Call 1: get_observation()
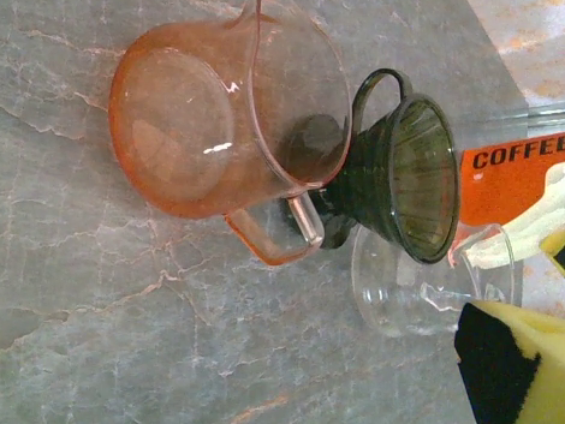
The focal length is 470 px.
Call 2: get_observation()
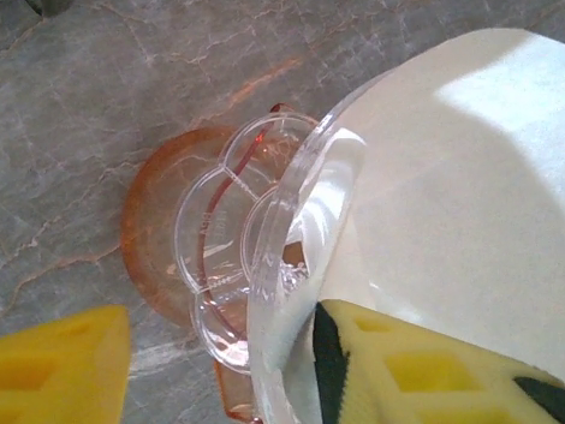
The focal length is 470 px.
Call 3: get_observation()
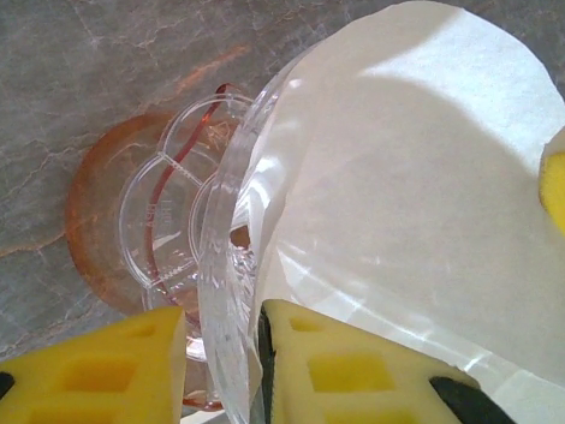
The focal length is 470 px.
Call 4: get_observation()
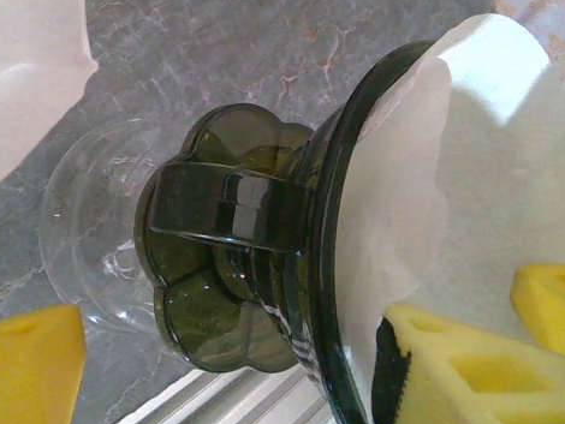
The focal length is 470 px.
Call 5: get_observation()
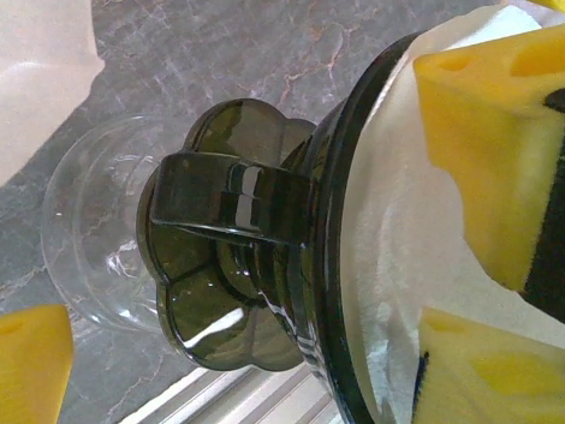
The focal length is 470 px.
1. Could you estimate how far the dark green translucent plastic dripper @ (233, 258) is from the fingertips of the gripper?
62 millimetres
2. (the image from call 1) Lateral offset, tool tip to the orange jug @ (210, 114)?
left 6 millimetres
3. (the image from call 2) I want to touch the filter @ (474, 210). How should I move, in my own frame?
right 63 millimetres, up 7 millimetres, forward 32 millimetres
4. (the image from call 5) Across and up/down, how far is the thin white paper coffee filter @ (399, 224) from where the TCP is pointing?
right 32 millimetres, up 23 millimetres
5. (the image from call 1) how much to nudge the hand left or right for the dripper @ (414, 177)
right 135 millimetres
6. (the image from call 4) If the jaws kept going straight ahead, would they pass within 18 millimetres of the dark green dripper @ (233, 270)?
no
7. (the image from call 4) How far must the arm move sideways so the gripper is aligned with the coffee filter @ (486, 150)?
right 63 millimetres
